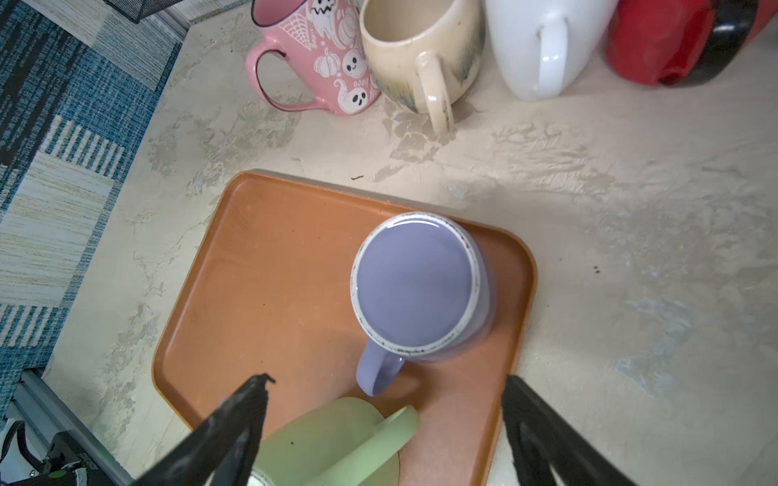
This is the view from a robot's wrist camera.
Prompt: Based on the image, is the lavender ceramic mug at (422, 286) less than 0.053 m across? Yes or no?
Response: no

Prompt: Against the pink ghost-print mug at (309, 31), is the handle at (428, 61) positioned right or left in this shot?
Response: right

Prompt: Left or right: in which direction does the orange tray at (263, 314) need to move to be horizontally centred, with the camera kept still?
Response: right

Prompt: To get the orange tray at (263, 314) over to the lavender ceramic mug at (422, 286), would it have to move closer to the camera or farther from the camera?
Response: closer

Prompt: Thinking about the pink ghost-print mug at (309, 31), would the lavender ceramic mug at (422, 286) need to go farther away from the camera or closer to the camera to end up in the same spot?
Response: farther

